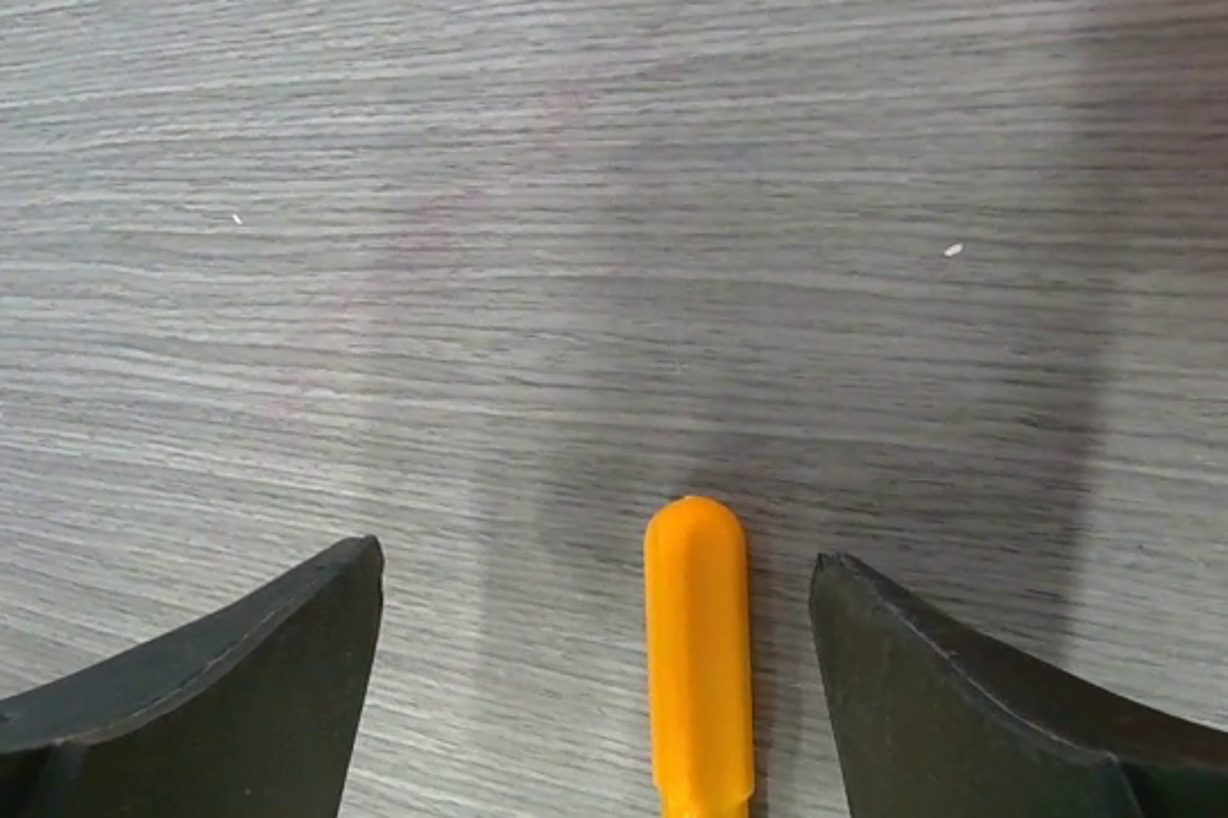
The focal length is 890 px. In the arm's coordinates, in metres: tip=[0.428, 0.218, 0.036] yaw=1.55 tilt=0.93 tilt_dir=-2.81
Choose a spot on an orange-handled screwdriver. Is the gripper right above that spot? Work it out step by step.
Orange-handled screwdriver: at (694, 551)
Where the gripper would land: (639, 552)
Gap right in the picture ~ 0.015 m
Gap up in the picture ~ 0.002 m
Picture right, in the arm's axes = (cos(yaw), sin(yaw)) = (cos(1.55), sin(1.55)) = (0.021, 1.000)
Picture up, in the arm's axes = (-sin(yaw), cos(yaw)) = (-1.000, 0.021)
Move = gap right * picture right + gap up * picture up = 0.015 * (0.021, 1.000) + 0.002 * (-1.000, 0.021) = (-0.002, 0.015) m
Goal = tip + move = (0.428, 0.218) + (-0.002, 0.015) = (0.426, 0.233) m
Distance to move = sqrt((-0.002)**2 + 0.015**2) = 0.015 m
Lined up (within 0.02 m)? 0.015 < 0.02, so yes
